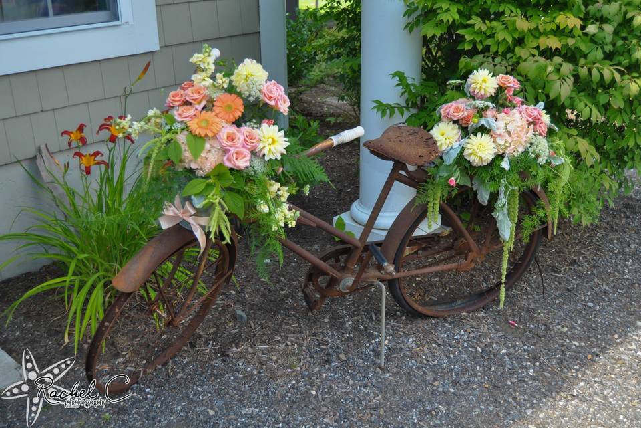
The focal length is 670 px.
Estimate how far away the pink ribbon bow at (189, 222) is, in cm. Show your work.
Opposite edges: (159, 217), (206, 246)
Real span ~ 20.2 cm
Span in the image = sqrt((206 - 159)**2 + (246 - 217)**2) = 55 px
Depth = focal length * real span / span in the image = 670 * 20.2 / 55 = 246.1 cm
